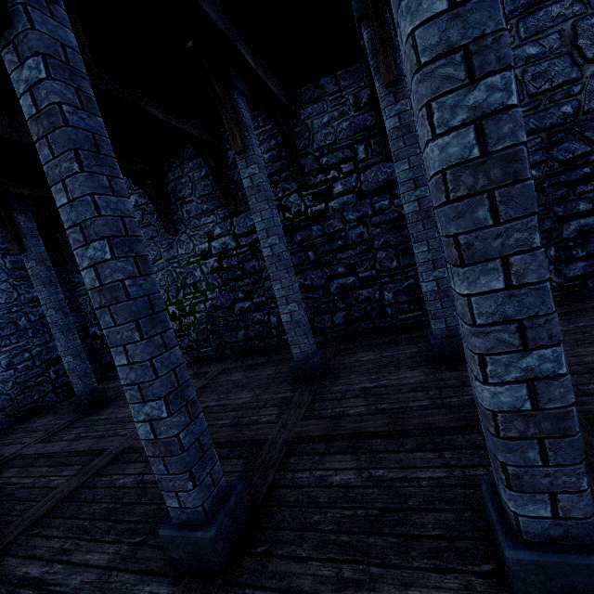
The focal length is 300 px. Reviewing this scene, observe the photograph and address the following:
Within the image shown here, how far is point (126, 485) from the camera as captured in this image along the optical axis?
3832 millimetres

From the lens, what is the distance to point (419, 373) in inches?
179

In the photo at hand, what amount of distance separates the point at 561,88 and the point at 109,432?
10694 mm

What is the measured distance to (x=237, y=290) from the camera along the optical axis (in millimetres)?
8461

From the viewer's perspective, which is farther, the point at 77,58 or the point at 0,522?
the point at 0,522

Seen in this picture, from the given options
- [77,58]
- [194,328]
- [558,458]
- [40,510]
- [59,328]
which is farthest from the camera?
[194,328]

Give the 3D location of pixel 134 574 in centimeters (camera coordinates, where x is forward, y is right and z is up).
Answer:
(252, -138, -236)

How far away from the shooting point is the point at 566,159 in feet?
17.9

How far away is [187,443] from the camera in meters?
2.31

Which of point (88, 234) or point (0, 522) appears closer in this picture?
point (88, 234)

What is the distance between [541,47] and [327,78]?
13.2ft

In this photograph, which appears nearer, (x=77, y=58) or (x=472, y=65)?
(x=472, y=65)

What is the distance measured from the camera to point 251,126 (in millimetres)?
5090

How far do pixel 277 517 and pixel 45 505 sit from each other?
3382 mm

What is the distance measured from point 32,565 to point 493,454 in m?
4.33

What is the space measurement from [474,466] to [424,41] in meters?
3.10

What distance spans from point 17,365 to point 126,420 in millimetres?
5271

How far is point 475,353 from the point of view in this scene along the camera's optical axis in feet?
4.96

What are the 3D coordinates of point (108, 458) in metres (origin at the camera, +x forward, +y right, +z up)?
(4.64, -2.95, -2.52)

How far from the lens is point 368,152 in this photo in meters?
6.78

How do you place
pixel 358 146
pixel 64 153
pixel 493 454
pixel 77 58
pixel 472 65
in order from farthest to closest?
pixel 358 146 > pixel 77 58 > pixel 64 153 > pixel 493 454 > pixel 472 65

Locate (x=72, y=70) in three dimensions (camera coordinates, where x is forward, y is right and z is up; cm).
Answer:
(210, -159, 161)

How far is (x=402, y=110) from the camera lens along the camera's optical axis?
4199 millimetres
